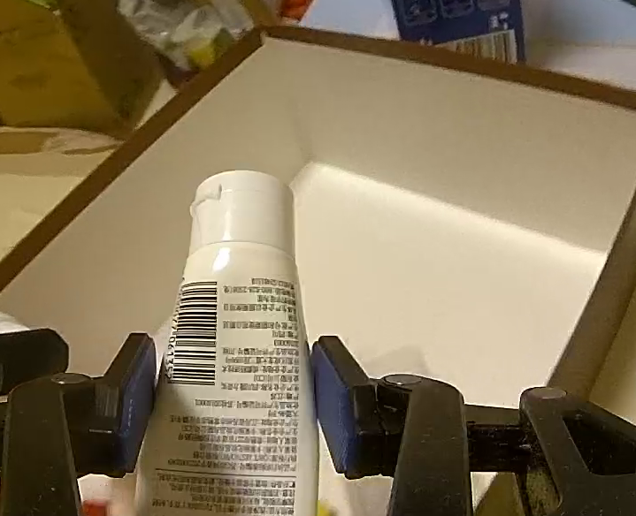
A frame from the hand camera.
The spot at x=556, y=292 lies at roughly 13.8 inches from the camera.
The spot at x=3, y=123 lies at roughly 47.9 inches from the camera.
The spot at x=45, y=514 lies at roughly 2.4 inches from the camera.
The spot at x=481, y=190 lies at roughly 14.9 inches from the camera.
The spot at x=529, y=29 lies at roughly 20.0 inches from the camera.
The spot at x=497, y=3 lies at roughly 16.3 inches from the camera.
